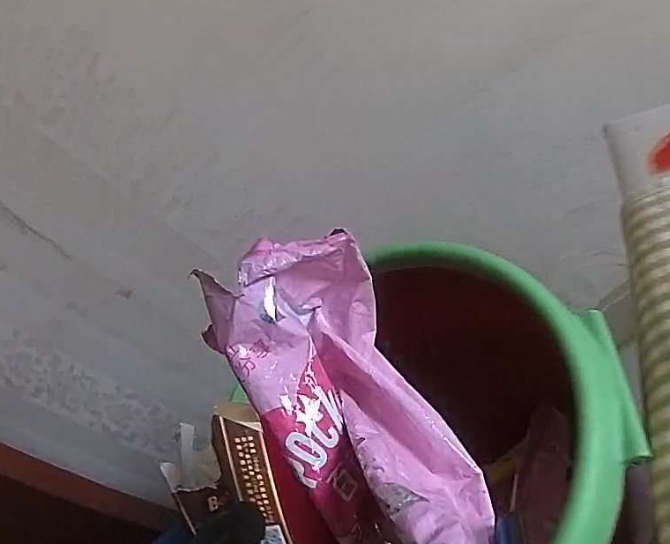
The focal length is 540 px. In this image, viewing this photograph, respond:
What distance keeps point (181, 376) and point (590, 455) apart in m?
0.47

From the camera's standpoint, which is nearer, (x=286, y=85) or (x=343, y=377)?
(x=343, y=377)

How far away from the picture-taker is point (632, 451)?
0.18 m

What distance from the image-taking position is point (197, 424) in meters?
0.61

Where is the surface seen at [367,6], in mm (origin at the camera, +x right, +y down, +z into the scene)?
(13, -206, 385)

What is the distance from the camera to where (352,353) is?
0.12 metres

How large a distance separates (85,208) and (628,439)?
0.43m

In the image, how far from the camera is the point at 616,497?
0.17m

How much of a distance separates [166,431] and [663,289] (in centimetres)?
55.6

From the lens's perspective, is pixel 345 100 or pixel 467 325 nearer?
pixel 467 325

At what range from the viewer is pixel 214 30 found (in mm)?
371

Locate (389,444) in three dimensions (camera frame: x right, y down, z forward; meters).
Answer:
(0.010, 0.034, 0.104)

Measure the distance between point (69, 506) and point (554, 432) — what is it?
19.53 inches

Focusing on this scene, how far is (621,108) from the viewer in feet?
1.55

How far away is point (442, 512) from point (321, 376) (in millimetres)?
39

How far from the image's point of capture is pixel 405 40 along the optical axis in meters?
0.41

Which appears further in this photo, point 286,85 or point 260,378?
point 286,85

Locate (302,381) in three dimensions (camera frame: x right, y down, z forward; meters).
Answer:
(-0.007, 0.023, 0.114)

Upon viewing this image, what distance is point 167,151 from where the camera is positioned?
0.42m

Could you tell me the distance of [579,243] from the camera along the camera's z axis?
57.0 cm

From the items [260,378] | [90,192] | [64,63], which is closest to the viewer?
[260,378]

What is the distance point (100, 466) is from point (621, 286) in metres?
0.70

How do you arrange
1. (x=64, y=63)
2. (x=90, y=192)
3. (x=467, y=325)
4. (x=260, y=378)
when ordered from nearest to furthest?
(x=260, y=378) < (x=467, y=325) < (x=64, y=63) < (x=90, y=192)
